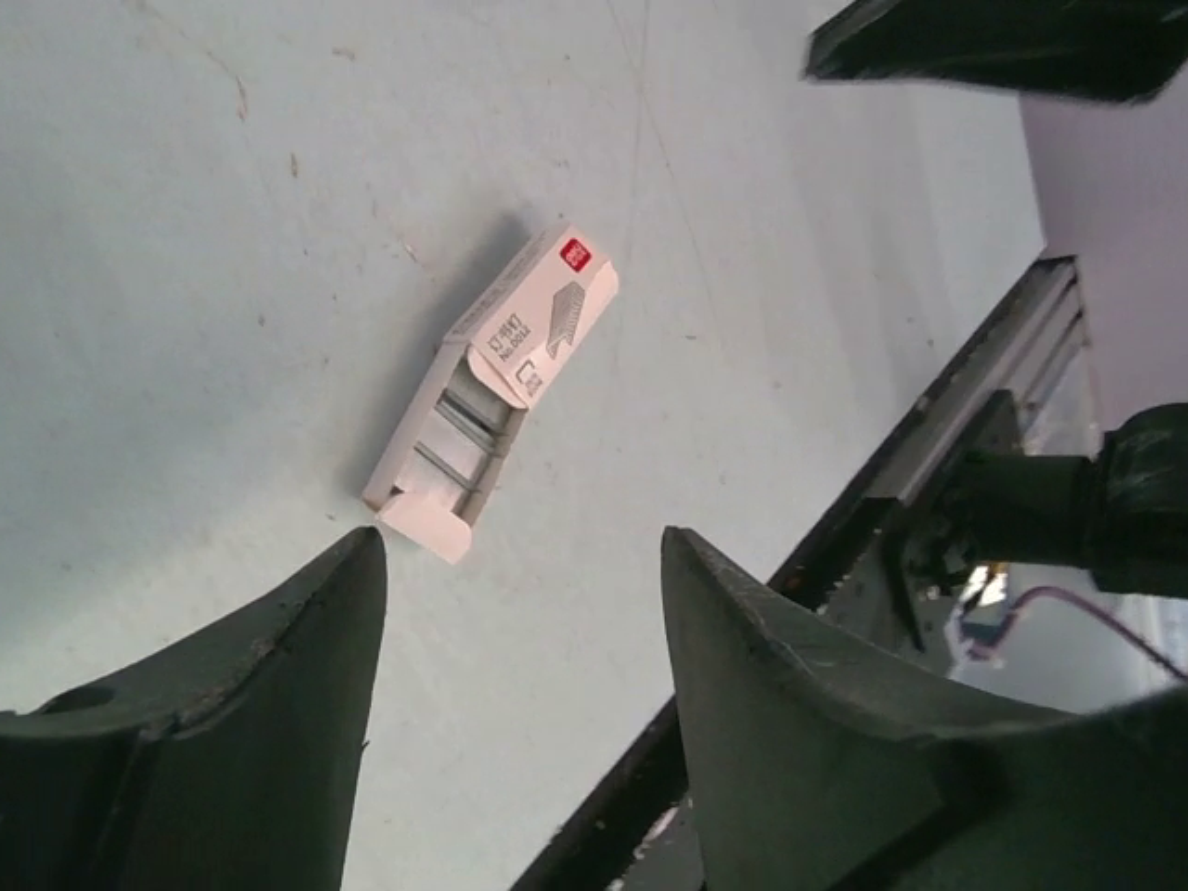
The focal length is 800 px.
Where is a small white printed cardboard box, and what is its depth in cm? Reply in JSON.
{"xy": [511, 342], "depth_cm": 22.8}
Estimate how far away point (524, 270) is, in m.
0.234
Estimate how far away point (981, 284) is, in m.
0.520
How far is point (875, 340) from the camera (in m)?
0.421
